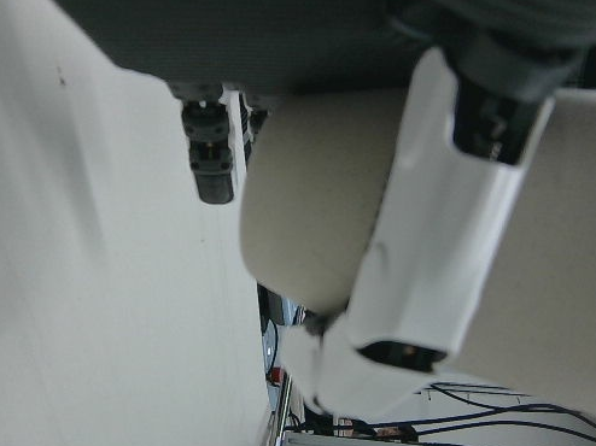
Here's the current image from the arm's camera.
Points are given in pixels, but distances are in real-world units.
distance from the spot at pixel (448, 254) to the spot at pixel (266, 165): 3.9 centimeters
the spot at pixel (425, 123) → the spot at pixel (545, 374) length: 4.7 centimeters
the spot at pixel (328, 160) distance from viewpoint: 9.7 centimeters
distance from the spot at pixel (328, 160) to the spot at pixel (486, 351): 4.1 centimeters
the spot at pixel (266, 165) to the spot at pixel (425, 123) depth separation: 2.5 centimeters
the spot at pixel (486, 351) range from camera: 9.3 centimeters
